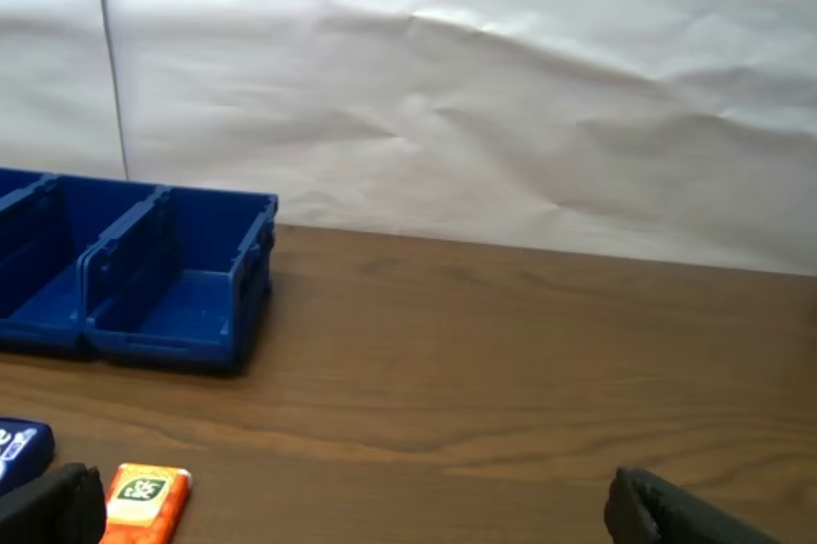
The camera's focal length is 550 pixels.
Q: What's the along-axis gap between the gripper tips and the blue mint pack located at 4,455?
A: approximately 13 cm
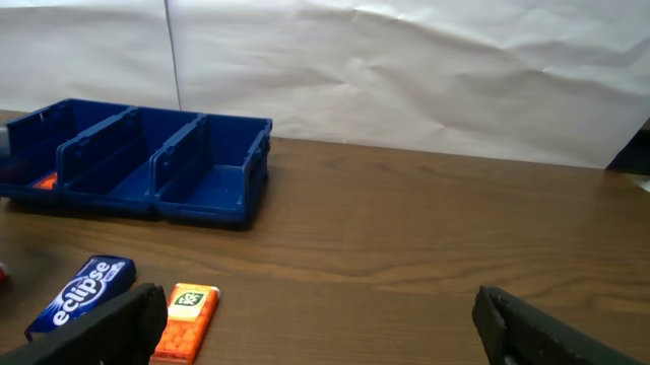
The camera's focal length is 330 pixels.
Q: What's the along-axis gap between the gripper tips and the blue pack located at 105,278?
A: approximately 13 cm
